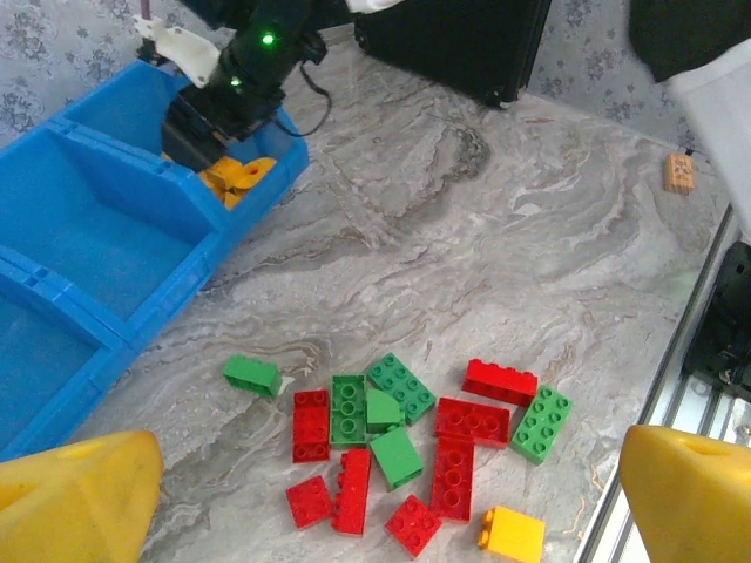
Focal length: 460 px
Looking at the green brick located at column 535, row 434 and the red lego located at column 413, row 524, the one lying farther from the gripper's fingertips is the green brick.
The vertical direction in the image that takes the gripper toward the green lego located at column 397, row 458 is down.
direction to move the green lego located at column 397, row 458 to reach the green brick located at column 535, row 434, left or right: right
